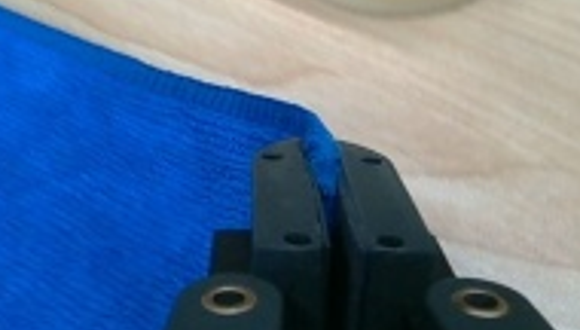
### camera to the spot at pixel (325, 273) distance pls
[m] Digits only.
0.081

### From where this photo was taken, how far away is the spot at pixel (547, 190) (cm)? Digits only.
14.1

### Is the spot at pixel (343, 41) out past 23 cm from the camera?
No.

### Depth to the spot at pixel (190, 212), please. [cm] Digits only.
12.7

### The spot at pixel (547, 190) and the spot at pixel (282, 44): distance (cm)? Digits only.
7.1

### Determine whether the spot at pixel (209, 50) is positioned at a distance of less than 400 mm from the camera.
Yes.

